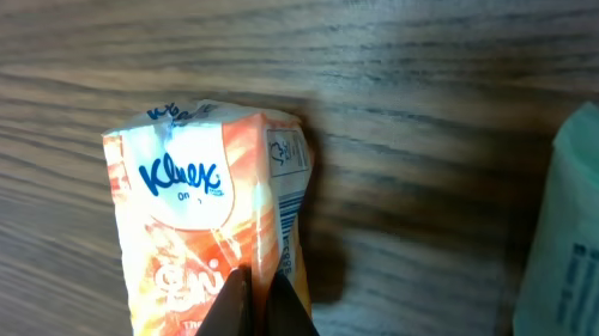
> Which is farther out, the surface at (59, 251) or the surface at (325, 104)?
The surface at (59, 251)
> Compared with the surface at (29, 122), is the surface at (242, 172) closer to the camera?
Yes
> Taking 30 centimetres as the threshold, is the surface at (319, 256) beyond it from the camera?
No
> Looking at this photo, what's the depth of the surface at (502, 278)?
Around 10.3 centimetres
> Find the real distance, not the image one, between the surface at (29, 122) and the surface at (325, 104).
Around 11.7 centimetres
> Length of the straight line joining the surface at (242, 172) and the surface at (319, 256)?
Around 4.3 centimetres
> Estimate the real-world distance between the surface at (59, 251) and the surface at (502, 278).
Around 15.9 centimetres
